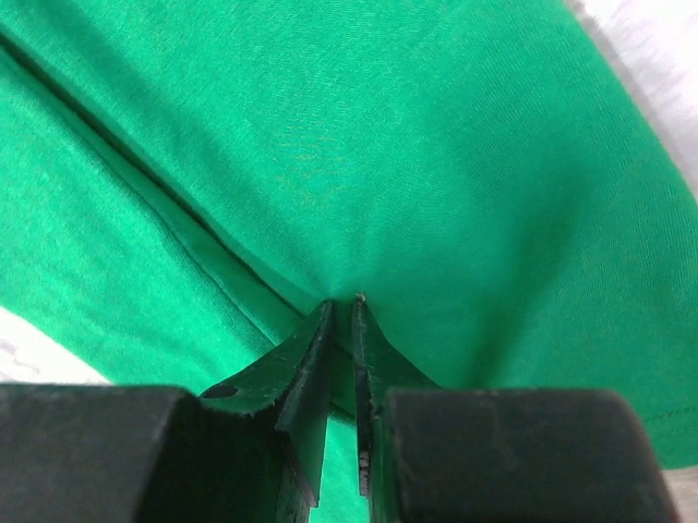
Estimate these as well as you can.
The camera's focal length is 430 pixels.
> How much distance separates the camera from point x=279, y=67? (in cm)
11.7 cm
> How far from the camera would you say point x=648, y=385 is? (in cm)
14.2 cm
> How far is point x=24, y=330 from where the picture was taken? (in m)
0.184 m
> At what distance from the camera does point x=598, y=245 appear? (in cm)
12.3 cm
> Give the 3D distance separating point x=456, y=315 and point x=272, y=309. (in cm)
6.5 cm
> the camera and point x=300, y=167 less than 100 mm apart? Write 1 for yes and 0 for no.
0
